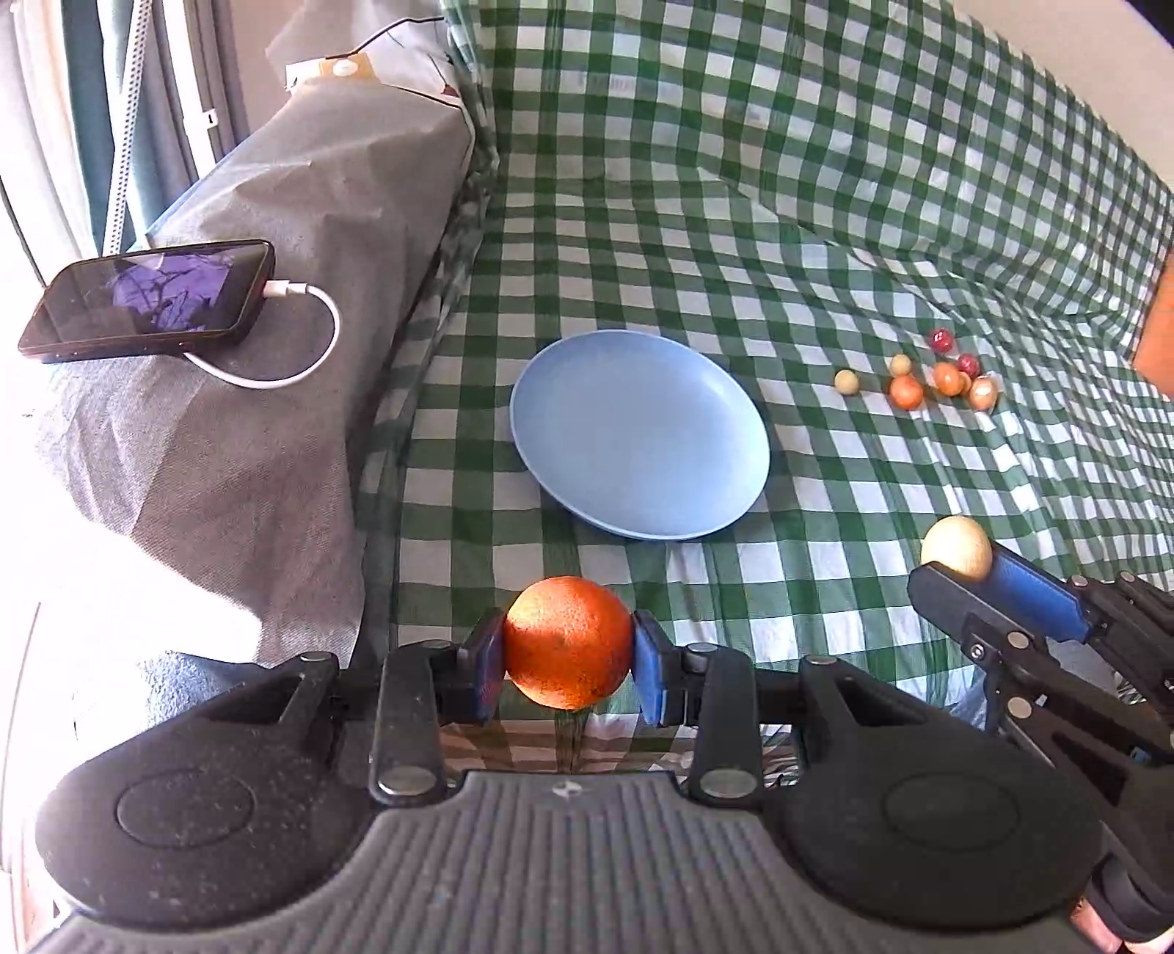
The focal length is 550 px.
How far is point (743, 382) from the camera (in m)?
0.479
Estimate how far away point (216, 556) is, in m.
0.204
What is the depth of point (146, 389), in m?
0.196
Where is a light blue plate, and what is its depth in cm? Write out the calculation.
Location: (629, 425)
Edges: (522, 373), (757, 497)
Apparent size = √((757 - 522)² + (497 - 373)²) = 266 px
True size ≈ 19.7 cm
Distance from the camera = focal length · true size / apparent size = 550 · 19.7 / 266 = 40.7 cm
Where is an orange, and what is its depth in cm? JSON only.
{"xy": [569, 634], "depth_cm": 12.4}
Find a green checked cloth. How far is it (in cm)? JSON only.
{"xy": [800, 190], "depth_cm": 62.1}
